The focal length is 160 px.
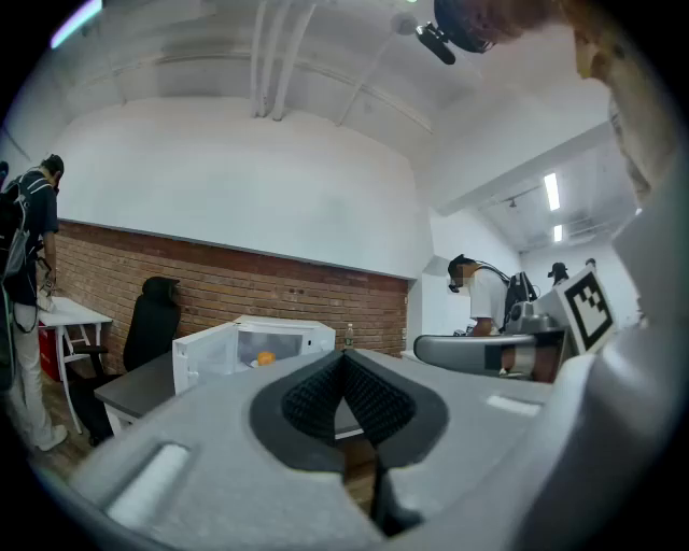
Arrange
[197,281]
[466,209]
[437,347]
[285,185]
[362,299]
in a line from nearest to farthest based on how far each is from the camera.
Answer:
[437,347], [197,281], [285,185], [362,299], [466,209]

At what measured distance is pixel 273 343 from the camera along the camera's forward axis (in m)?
0.851

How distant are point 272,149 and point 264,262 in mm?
988

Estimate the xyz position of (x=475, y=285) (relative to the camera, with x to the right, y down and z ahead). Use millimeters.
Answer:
(713, 72, 748)

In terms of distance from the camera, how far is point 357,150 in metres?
1.531

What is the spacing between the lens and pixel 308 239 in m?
1.138

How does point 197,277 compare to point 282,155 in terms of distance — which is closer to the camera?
point 197,277

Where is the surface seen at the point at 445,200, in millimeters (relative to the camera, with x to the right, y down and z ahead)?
(1045, -752, 1456)

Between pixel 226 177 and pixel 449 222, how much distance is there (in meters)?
2.177

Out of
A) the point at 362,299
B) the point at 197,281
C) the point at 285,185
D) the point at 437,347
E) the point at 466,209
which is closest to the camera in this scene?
the point at 437,347

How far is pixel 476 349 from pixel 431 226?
5.370ft

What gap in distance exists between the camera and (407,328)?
1529 millimetres

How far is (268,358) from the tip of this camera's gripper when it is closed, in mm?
708

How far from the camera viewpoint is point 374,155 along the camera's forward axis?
1.624 meters

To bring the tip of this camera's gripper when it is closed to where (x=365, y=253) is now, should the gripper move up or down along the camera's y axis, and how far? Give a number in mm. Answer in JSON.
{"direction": "up", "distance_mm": 212}

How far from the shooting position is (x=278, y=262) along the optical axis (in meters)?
1.151

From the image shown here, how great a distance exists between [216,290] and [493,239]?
4653 mm

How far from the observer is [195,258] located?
2.953 ft

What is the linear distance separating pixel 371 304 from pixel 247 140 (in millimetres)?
1829

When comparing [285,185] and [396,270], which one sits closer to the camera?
[285,185]

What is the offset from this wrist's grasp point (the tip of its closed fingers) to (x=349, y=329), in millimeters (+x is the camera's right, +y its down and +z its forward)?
(26, 395, 1114)

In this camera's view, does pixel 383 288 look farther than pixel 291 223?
Yes

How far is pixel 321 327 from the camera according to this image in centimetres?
71.9

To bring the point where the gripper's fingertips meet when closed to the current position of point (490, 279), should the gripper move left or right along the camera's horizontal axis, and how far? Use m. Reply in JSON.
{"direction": "right", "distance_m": 0.771}

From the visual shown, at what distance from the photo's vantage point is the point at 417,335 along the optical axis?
55.09 inches

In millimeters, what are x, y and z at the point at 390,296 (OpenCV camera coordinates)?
(437, 231, 1522)

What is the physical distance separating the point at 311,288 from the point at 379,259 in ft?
2.023
